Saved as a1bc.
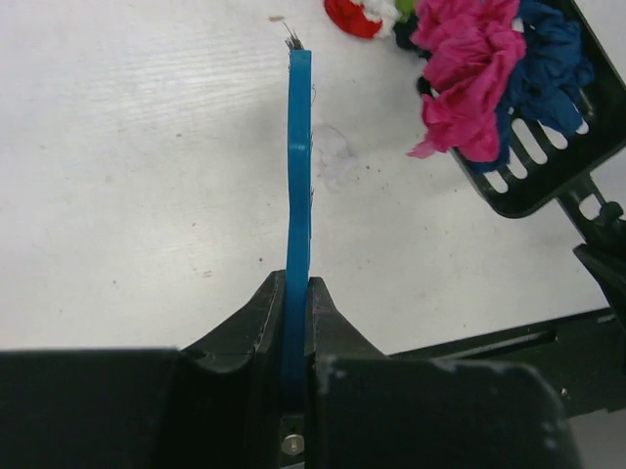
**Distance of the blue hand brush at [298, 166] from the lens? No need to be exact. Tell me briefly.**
Depth: 0.13 meters.

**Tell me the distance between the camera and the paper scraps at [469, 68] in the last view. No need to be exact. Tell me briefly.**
Close to 0.19 meters.

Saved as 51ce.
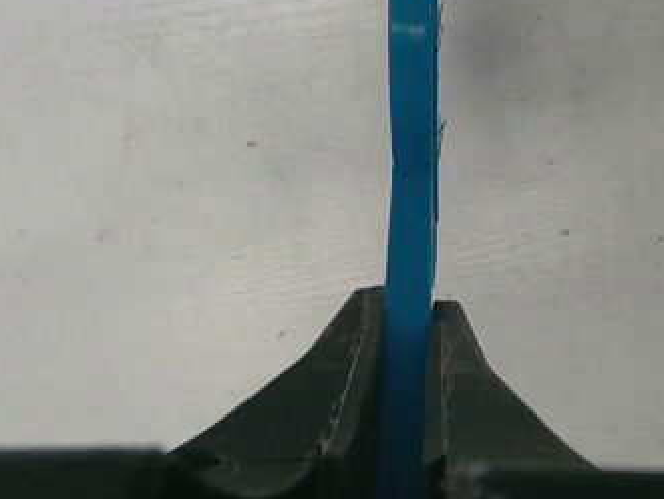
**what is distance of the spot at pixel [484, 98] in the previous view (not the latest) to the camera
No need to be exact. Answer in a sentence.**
I'd say 0.19 meters.

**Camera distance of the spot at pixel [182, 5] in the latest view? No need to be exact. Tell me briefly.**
Roughly 0.29 meters from the viewpoint.

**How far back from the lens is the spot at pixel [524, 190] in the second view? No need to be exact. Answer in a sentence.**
I'd say 0.30 meters.

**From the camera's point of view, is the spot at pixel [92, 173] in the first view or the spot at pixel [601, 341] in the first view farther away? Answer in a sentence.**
The spot at pixel [601, 341] in the first view, it's more distant.

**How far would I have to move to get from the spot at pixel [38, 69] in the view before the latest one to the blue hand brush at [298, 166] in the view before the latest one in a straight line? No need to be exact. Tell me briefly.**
Looks like 0.29 meters.

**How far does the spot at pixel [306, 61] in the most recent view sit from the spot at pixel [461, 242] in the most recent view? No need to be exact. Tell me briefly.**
Somewhere around 0.09 meters.

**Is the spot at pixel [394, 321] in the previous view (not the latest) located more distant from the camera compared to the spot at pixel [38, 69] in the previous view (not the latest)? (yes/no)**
Yes

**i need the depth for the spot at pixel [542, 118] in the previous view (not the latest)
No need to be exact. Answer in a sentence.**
It's 0.24 meters away.

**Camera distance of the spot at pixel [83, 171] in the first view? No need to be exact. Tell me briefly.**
0.32 meters or so.

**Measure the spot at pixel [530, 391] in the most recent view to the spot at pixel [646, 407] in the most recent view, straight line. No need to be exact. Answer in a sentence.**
That's roughly 0.05 meters.

